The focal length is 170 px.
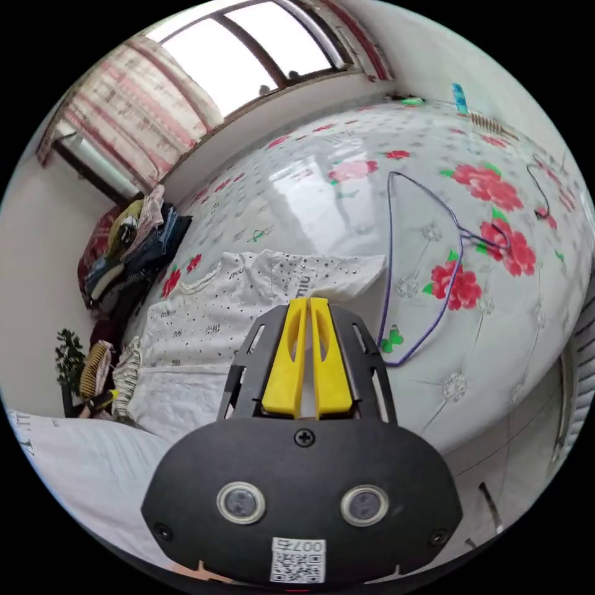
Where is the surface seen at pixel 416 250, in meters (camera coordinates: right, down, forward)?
(0.226, -0.104, 0.279)

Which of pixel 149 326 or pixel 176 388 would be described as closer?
pixel 176 388

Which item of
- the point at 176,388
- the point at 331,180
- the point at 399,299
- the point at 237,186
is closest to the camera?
the point at 399,299

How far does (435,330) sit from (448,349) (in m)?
0.036

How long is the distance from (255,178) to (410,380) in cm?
114.7

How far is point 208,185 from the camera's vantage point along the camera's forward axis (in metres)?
1.480

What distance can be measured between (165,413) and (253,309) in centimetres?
44.2

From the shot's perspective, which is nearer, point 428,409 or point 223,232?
point 428,409

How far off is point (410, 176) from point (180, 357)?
0.859 m

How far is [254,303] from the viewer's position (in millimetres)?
357

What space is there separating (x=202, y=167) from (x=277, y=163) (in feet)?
4.851

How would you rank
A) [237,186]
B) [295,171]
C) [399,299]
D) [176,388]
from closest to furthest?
1. [399,299]
2. [176,388]
3. [295,171]
4. [237,186]

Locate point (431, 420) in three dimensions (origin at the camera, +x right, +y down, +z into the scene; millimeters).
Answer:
(181, 158, 164)

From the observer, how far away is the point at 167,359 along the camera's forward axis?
46.8 centimetres

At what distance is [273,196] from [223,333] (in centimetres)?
55.2

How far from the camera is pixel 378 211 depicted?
0.355 meters

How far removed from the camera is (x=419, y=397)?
0.186m

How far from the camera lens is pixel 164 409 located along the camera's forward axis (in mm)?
377

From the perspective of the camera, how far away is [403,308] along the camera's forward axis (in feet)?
0.827

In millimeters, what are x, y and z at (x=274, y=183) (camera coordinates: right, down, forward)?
(-106, -545, 671)

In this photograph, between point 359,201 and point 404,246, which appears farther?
point 359,201

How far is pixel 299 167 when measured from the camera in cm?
65.4

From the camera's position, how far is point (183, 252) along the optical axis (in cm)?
83.5
